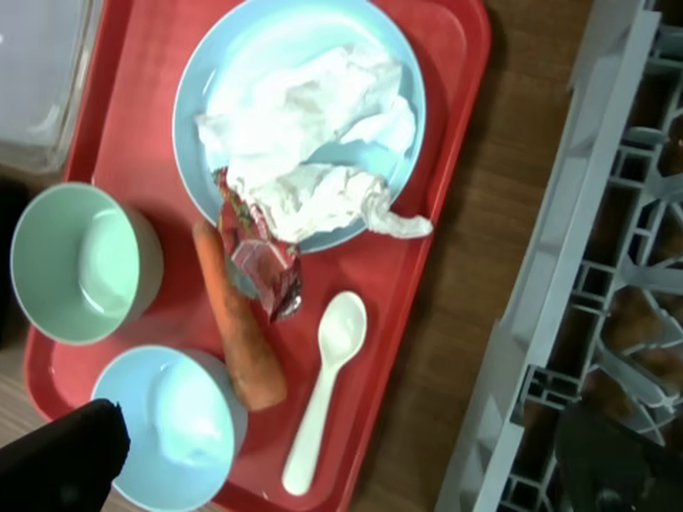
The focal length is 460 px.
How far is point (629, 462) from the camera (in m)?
0.07
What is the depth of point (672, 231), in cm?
27.0
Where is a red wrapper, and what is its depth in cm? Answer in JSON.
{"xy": [262, 256], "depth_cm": 31.3}
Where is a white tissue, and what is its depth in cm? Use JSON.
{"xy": [332, 100], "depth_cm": 29.3}
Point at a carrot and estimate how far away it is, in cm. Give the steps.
Location: (255, 371)
Endpoints: (196, 224), (269, 406)
Apparent size = sqrt((269 - 196)^2 + (406 - 224)^2) = 196 px
Actual size ≈ 14.2 cm
Distance from the camera = focal length * actual size / apparent size = 460 * 14.2 / 196 = 33.3 cm
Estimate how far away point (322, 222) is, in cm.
28.7
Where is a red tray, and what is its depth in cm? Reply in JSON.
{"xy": [151, 29], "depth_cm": 37.0}
